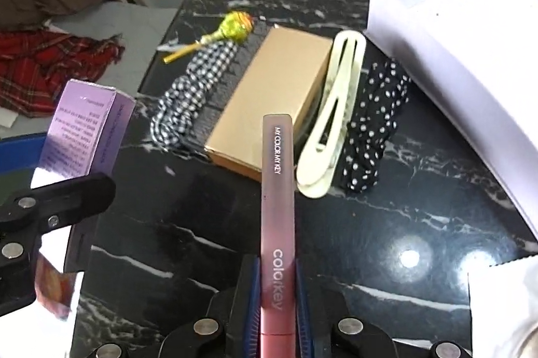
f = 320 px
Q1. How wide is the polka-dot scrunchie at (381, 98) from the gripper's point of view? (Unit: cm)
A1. 2.7

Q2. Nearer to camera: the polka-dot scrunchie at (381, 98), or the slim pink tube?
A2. slim pink tube

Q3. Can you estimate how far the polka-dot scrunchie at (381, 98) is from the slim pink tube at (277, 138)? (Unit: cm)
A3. 9.5

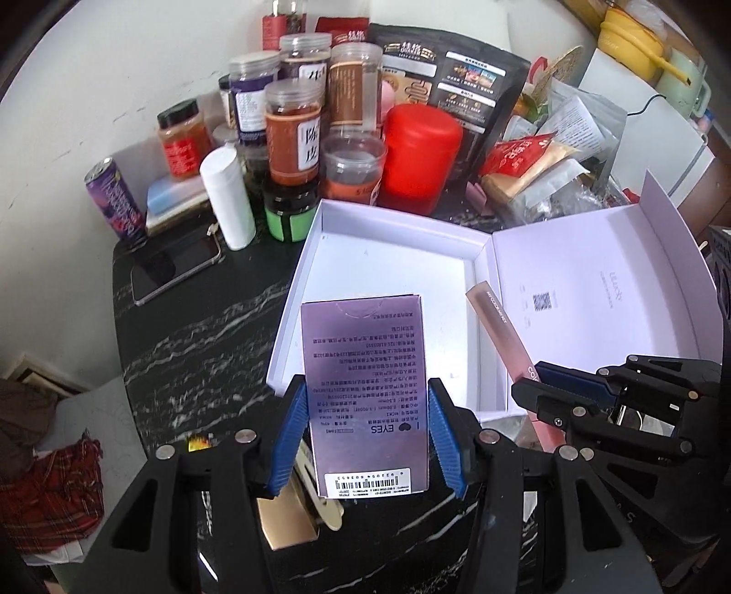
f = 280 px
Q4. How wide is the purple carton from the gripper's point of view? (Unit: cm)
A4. 4.7

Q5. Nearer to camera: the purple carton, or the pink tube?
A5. purple carton

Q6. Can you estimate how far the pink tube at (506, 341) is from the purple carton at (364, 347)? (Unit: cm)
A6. 8.7

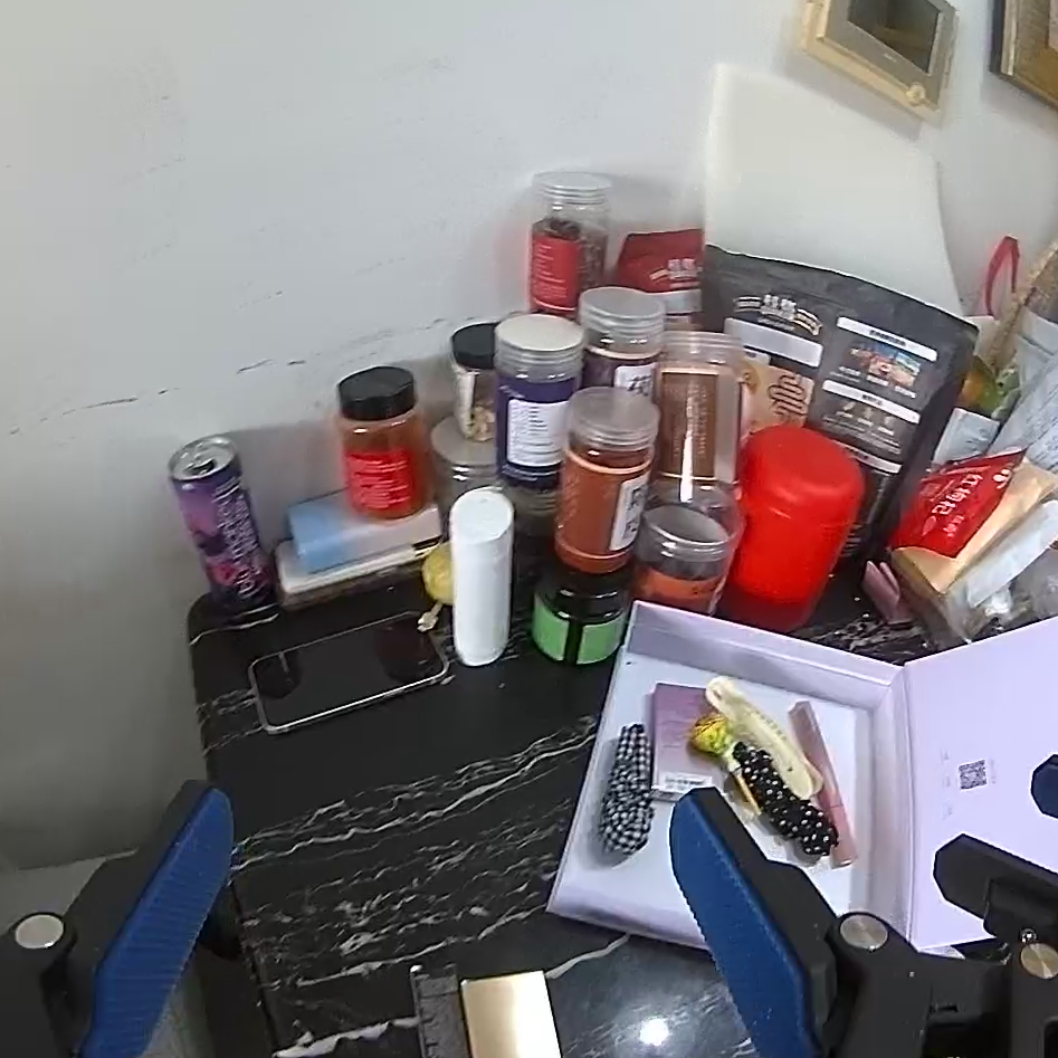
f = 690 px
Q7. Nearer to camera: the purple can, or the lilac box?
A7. lilac box

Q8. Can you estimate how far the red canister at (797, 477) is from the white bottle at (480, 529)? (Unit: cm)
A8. 23.0

